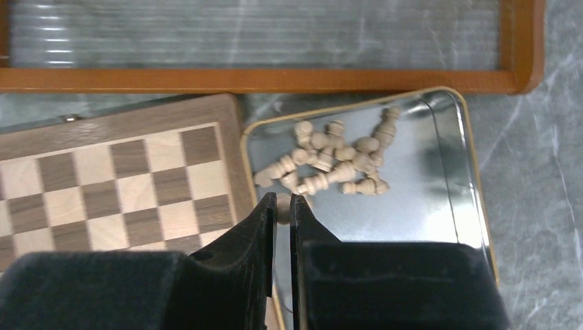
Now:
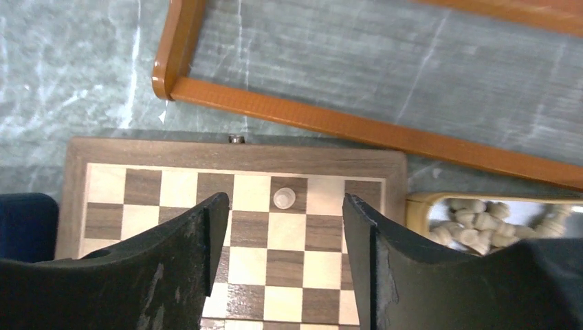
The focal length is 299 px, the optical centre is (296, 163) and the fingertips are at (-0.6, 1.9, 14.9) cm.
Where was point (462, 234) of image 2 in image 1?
[294, 156]
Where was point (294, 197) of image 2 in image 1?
[136, 159]
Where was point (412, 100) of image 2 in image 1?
[240, 42]
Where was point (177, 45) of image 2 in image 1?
out of view
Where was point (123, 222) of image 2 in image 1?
out of view
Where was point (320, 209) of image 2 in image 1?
[163, 164]
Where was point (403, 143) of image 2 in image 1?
[225, 84]
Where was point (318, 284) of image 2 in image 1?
[178, 233]
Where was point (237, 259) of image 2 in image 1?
[97, 229]
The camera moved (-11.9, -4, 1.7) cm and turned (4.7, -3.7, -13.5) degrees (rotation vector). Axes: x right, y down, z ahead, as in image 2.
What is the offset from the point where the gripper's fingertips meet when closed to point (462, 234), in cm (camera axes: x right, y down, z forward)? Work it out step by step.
Match in image 1: (294, 156)
Lens distortion: small
Without the rotation = (294, 156) rotated by (-4.7, 3.7, 13.5) degrees = (312, 182)
Shift in x = 312 - 462 = -150 px
Pixels from centre = 312 - 296 = 16 px
Depth = (focal length × move right - pixels from centre × move ahead) / shift = (299 × (-11.9) - 16 × 1.7) / (-150) = (-3558.1 - 27.2) / (-150) = -3585.3 / (-150) = 23.9 cm
Right of the camera ≈ 13.4 cm
Down from the camera ≈ 5.8 cm
From the fingertips = (right, down, depth) - fingertips = (13.4, 5.8, 23.9) - (-0.6, 1.9, 14.9) = (14.0, 3.9, 9.0) cm
If I closed now, would that point be between the fingertips? no
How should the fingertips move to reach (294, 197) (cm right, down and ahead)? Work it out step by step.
Match in image 1: (136, 159)
Lens distortion: small
Without the rotation = (136, 159) rotated by (-4.7, 3.7, 13.5) degrees = (163, 149)
Shift in x = 163 - 294 = -131 px
Pixels from centre = 163 - 296 = -133 px
Depth = (focal length × move right - pixels from centre × move ahead) / shift = (299 × (-11.9) - (-133) × 1.7) / (-131) = (-3558.1 - (-226.1)) / (-131) = -3332 / (-131) = 25.4 cm
Right of the camera = (x - centre x) × depth / focal length = (294 - 296) × 25.4 / 299 = -0.2 cm
Down from the camera = (y - centre y) × depth / focal length = (197 - 163) × 25.4 / 299 = 2.9 cm
From the fingertips = (right, down, depth) - fingertips = (-0.2, 2.9, 25.4) - (-0.6, 1.9, 14.9) = (0.4, 1.0, 10.5) cm
If I closed now, would that point be between the fingertips? no
